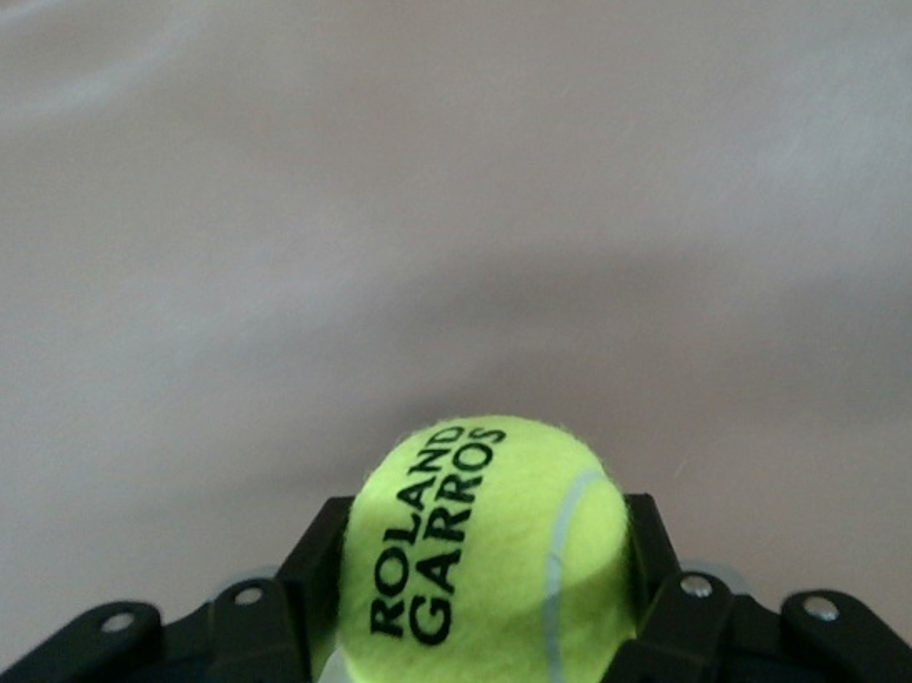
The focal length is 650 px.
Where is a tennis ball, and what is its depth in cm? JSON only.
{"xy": [486, 573], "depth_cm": 11.2}
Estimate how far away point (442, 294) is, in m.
0.324
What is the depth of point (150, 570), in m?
0.377
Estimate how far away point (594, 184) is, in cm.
30.4
